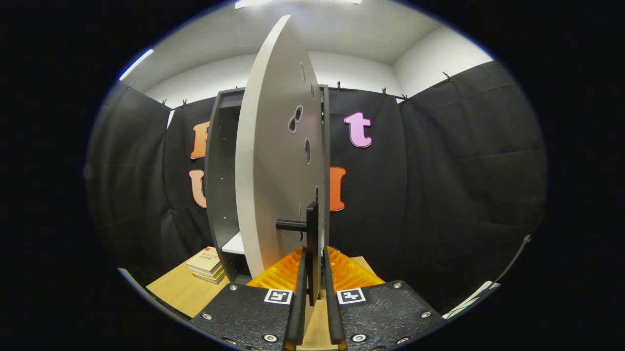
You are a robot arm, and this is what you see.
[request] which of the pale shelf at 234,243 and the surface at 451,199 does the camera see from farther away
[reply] the surface at 451,199
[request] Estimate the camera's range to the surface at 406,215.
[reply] 101.1 cm
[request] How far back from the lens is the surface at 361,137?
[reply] 100.3 cm
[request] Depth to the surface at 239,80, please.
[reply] 123.6 cm
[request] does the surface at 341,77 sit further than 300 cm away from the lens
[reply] no
